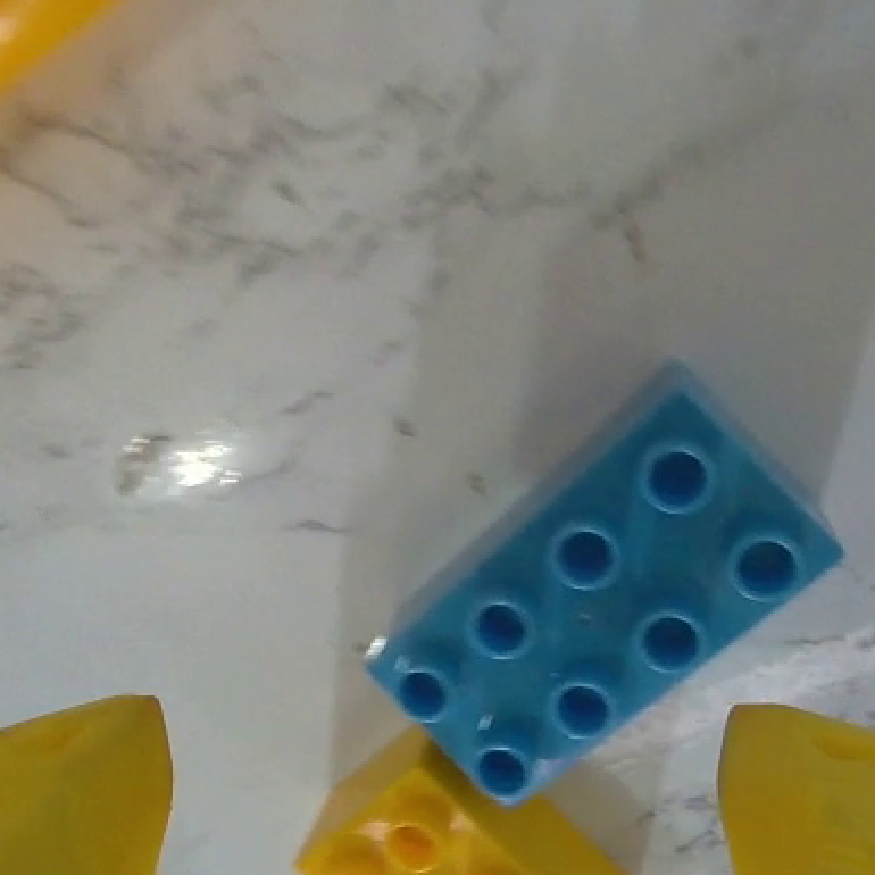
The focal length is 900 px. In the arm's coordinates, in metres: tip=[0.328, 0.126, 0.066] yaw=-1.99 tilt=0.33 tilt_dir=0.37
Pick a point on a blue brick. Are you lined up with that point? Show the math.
Blue brick: at (605, 582)
Where the gripper would land: (499, 623)
Error right in the image ≈ 0.014 m
Error up in the image ≈ 0.007 m
Image right, in the arm's axes = (cos(yaw), sin(yaw)) = (cos(-1.99), sin(-1.99)) = (-0.407, -0.913)
Image up, in the arm's axes = (-sin(yaw), cos(yaw)) = (0.913, -0.407)
Move = error right × image right + error up × image up = 0.014 × (-0.407, -0.913) + 0.007 × (0.913, -0.407) = (0.001, -0.016) m
Target = tip + move = (0.328, 0.126) + (0.001, -0.016) = (0.329, 0.110) m
Distance to move = √(0.001² + (-0.016)²) = 0.016 m
Lined up (within 0.02 m)? 0.016 < 0.02, so yes
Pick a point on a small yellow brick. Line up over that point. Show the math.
Small yellow brick: at (464, 873)
Where the gripper would land: (499, 623)
Error right in the image ≈ -0.006 m
Error up in the image ≈ -0.045 m
Image right, in the arm's axes = (cos(yaw), sin(yaw)) = (cos(-1.99), sin(-1.99)) = (-0.407, -0.913)
Image up, in the arm's axes = (-sin(yaw), cos(yaw)) = (0.913, -0.407)
Move = error right × image right + error up × image up = -0.006 × (-0.407, -0.913) + (-0.045) × (0.913, -0.407) = (-0.039, 0.024) m
Target = tip + move = (0.328, 0.126) + (-0.039, 0.024) = (0.289, 0.150) m
Distance to move = √((-0.039)² + 0.024²) = 0.046 m
Lined up already (within 0.02 m)? 0.046 ≥ 0.02, so no
